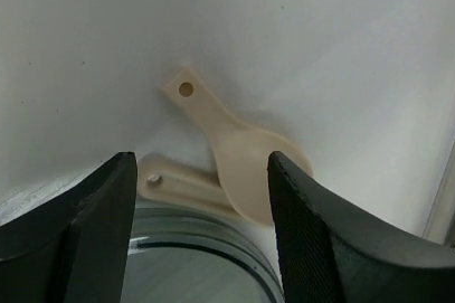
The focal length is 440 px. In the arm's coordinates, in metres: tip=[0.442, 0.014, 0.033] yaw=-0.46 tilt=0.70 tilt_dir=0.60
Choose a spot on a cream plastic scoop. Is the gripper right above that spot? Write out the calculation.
Cream plastic scoop: pixel (243, 145)
Where the gripper would land: (183, 147)
Offset right in the picture ≈ 0.024 m
Offset up in the picture ≈ -0.003 m
Picture right, in the arm's axes = (cos(yaw), sin(yaw)) = (cos(-0.46), sin(-0.46)) = (0.896, -0.444)
Picture up, in the arm's axes = (-sin(yaw), cos(yaw)) = (0.444, 0.896)
Move = offset right × picture right + offset up × picture up = 0.024 × (0.896, -0.444) + (-0.003) × (0.444, 0.896) = (0.020, -0.013) m
Goal = tip + move = (0.442, 0.014) + (0.020, -0.013) = (0.462, 0.001) m
Distance to move = √(0.020² + (-0.013)²) = 0.024 m
Lined up (within 0.02 m)? 0.024 ≥ 0.02, so no
